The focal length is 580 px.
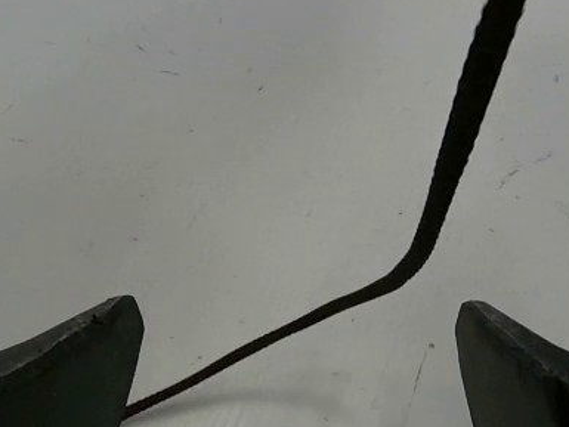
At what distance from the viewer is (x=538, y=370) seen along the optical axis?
0.092 meters

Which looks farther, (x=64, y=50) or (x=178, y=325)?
(x=64, y=50)

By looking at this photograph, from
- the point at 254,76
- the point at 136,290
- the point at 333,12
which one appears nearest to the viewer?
the point at 136,290

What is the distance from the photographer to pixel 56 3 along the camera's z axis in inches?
19.31

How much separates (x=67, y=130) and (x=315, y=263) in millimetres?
197

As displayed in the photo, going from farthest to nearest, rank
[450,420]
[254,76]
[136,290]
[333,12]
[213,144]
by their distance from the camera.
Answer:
1. [333,12]
2. [254,76]
3. [213,144]
4. [136,290]
5. [450,420]

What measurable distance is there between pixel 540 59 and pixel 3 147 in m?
0.332

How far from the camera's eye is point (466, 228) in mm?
269

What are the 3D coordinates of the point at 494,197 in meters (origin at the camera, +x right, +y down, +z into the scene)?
(0.102, -0.008, 0.278)

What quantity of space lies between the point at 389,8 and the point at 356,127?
0.122 meters

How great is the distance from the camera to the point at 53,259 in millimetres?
303

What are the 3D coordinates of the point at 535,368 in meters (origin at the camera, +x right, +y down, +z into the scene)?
(0.042, 0.026, 0.093)

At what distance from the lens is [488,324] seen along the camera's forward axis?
12.0 centimetres

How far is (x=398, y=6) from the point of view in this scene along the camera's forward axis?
1.316 feet

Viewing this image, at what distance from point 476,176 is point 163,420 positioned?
18.7 centimetres

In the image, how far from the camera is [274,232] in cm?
28.8

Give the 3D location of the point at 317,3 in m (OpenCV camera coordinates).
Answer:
(0.024, -0.149, 0.422)

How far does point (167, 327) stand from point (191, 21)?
10.16 inches

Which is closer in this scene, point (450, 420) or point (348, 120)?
point (450, 420)

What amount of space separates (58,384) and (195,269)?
0.175 m

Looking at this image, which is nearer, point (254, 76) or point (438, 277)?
point (438, 277)

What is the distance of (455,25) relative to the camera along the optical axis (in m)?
0.375

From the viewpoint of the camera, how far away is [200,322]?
261 mm
